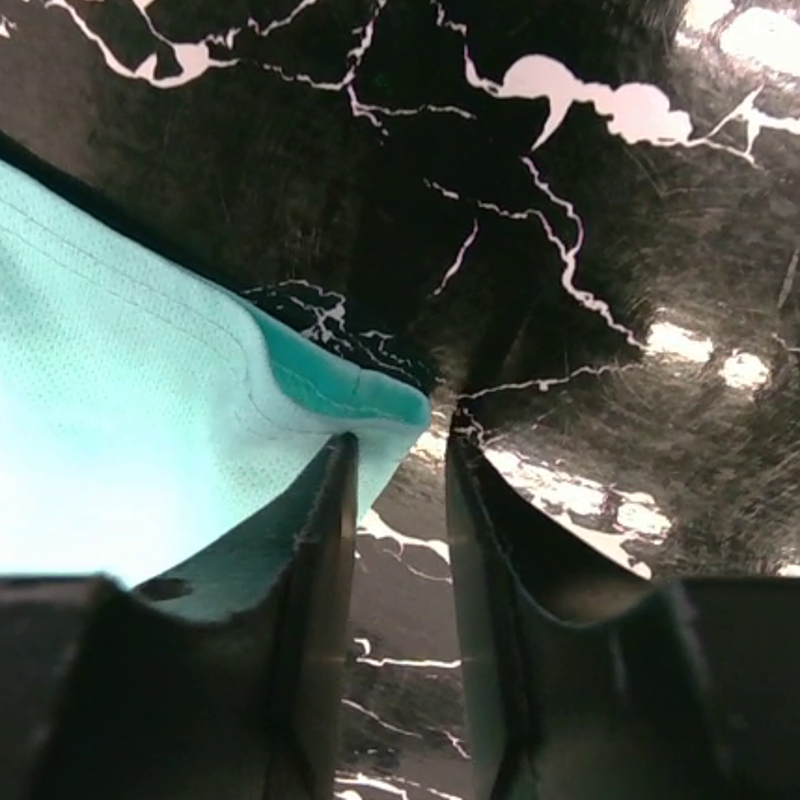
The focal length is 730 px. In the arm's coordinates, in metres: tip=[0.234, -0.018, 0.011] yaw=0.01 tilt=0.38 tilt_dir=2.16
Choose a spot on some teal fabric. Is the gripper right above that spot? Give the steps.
Teal fabric: at (38, 400)
Going straight down, the gripper lands at: (400, 453)
Error right in the image ≈ -0.076 m
Error up in the image ≈ 0.009 m
Image right, in the arm's axes = (cos(yaw), sin(yaw)) = (cos(0.01), sin(0.01)) = (1.000, 0.010)
Image up, in the arm's axes = (-sin(yaw), cos(yaw)) = (-0.010, 1.000)
Move = error right × image right + error up × image up = -0.076 × (1.000, 0.010) + 0.009 × (-0.010, 1.000) = (-0.076, 0.008) m
New position = tip + move = (0.234, -0.018) + (-0.076, 0.008) = (0.158, -0.010) m
Distance to move = √((-0.076)² + 0.008²) = 0.076 m
Lined up (within 0.02 m)? 0.076 ≥ 0.02, so no
